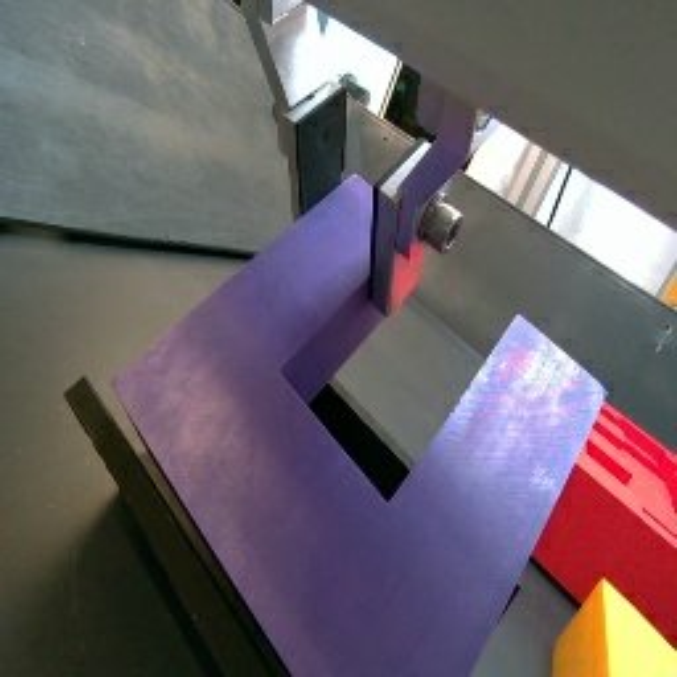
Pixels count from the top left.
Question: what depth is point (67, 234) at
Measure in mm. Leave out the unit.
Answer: 256

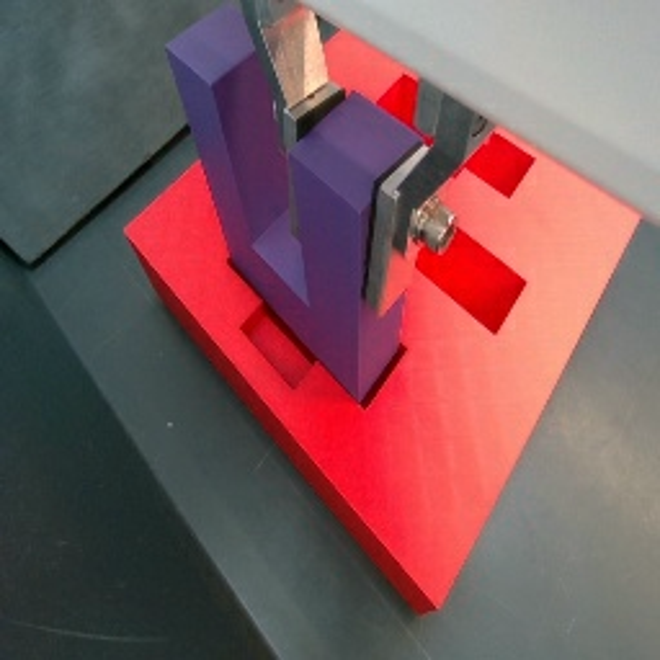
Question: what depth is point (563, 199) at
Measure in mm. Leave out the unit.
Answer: 238

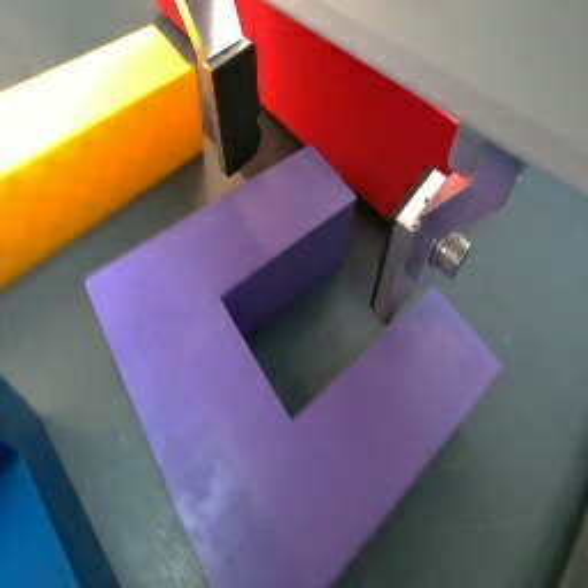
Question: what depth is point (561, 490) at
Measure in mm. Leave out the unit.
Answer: 130

